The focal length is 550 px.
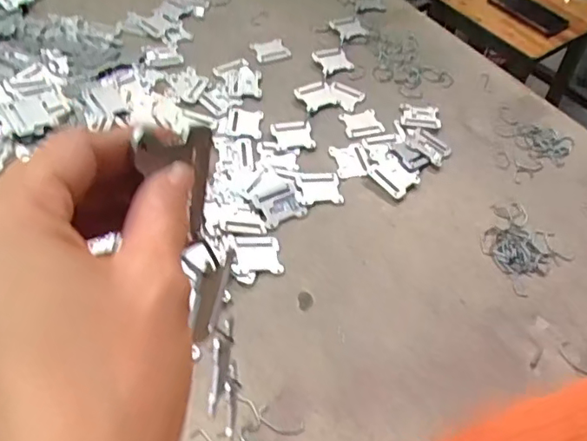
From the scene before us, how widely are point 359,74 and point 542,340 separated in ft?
1.399

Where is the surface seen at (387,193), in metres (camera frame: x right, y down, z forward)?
(0.109, -0.032, 0.641)

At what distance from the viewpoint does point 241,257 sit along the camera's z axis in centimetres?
56.4

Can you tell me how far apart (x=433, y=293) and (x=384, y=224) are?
0.097 meters

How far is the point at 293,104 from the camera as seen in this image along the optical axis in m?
0.730

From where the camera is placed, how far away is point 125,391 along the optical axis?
0.125 meters

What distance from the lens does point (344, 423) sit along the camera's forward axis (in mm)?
474

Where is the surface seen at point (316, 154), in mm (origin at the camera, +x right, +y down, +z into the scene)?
(28, -81, 674)

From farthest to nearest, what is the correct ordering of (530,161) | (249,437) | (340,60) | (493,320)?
(340,60), (530,161), (493,320), (249,437)

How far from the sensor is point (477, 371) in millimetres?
517

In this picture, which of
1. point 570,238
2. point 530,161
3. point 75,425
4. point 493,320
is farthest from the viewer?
point 530,161

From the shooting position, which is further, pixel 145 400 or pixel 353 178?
pixel 353 178

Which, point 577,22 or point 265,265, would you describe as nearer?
point 265,265

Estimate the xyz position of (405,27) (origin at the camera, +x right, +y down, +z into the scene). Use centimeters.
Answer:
(17.2, -29.8, 85.3)

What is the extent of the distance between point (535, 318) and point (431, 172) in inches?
8.02

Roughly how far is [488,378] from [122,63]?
0.592 meters

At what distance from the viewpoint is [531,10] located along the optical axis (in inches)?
47.89

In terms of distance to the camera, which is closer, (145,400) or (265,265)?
(145,400)

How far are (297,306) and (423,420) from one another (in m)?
0.155

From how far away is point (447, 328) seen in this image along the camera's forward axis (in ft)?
1.783

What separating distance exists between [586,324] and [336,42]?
1.640ft

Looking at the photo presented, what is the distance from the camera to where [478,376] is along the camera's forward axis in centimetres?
51.4

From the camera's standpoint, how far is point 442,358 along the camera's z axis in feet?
1.717
